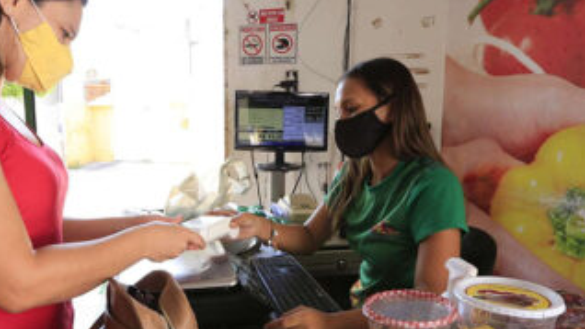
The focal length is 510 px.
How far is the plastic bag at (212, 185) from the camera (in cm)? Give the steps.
Opposite edges: (164, 206), (251, 175)
Real size ≈ 25.8 cm
Size in the image = √((251 − 164)² + (206 − 175)²) = 92 px
Distance from the camera = focal length × real size ÷ size in the image = 510 × 25.8 ÷ 92 = 143.0 cm
